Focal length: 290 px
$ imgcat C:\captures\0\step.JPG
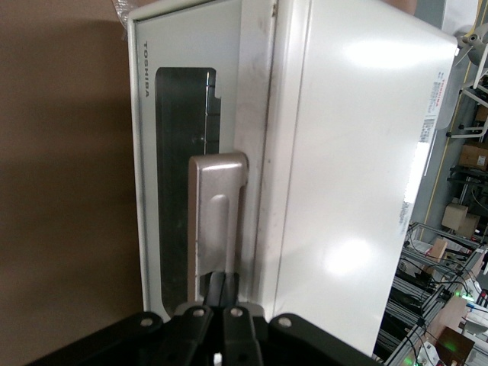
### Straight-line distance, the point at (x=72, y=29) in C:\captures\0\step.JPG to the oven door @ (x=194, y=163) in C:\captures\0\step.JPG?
About 20.3 centimetres

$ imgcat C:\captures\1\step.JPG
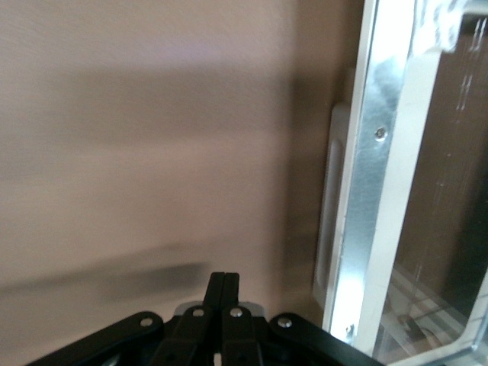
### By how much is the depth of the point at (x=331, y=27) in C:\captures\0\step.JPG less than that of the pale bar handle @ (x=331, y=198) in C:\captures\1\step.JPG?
4.6 centimetres

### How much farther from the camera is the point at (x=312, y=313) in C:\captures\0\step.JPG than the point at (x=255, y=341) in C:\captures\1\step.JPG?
11.6 centimetres

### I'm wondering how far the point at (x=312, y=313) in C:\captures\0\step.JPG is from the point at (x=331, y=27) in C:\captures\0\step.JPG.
About 17.3 centimetres

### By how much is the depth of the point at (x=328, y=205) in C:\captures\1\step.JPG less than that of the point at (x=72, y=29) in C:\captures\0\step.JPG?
6.0 centimetres

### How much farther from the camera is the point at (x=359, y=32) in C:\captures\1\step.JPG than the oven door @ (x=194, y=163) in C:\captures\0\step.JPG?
3.1 centimetres

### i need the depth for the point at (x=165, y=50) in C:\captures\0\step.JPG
About 20.4 centimetres

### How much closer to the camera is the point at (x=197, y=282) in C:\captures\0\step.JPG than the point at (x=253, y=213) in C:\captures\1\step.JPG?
2.9 centimetres

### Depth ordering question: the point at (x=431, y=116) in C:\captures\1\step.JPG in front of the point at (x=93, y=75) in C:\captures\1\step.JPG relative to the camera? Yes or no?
No

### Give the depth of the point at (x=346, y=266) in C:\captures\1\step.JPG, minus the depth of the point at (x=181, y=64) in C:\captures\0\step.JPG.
-2.6 centimetres

